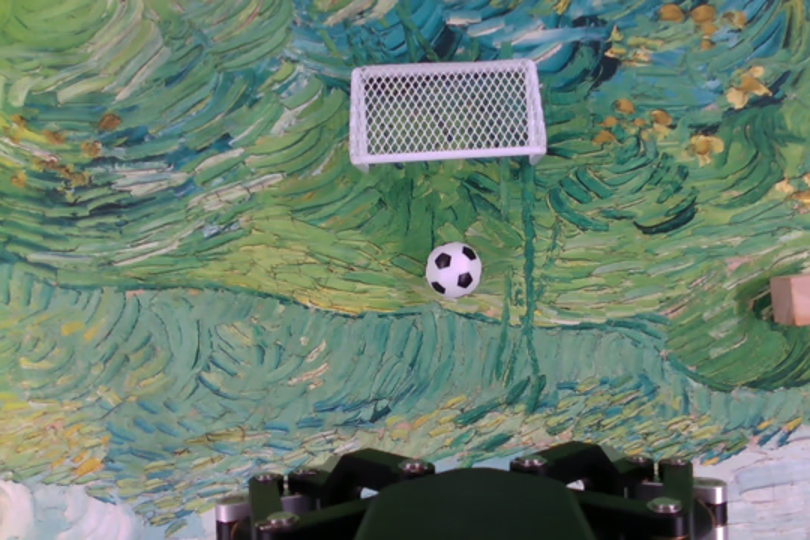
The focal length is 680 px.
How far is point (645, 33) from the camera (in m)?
0.445
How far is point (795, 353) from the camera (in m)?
0.451
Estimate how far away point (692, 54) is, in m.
0.446
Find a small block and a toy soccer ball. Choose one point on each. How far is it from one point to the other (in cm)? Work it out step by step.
Small block: at (806, 294), depth ~ 42.0 cm
Toy soccer ball: at (452, 270), depth ~ 41.2 cm
Gap across the image ~ 21.9 cm
Depth gap = 42.0 - 41.2 = 0.8 cm
Straight-line distance = sqrt(gap across the image**2 + depth gap**2) = sqrt(21.9**2 + 0.8**2) = 21.9 cm
